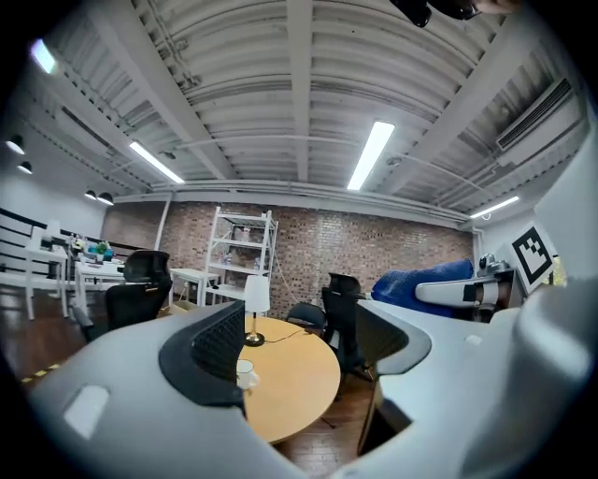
Let me know the depth of point <424, 227>. Measure in m.
Answer:
Maybe 2.74m.
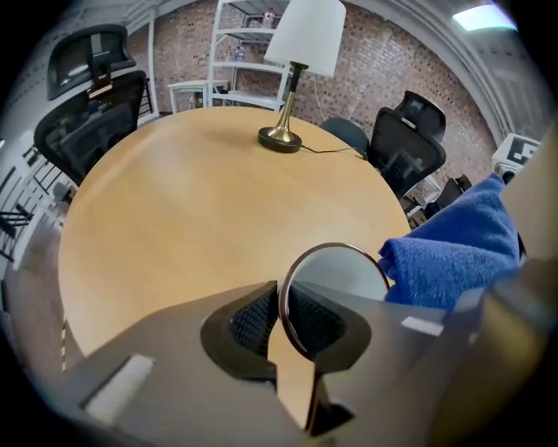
Let me know the depth of the white mug located at <342, 277>. Measure in m.
Answer:
Maybe 0.12m.
